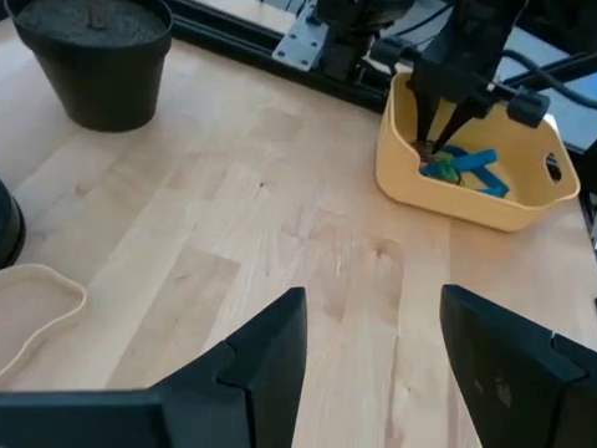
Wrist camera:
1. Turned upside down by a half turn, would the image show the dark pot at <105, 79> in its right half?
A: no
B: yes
B
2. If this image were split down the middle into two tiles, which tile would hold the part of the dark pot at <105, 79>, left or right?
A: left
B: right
A
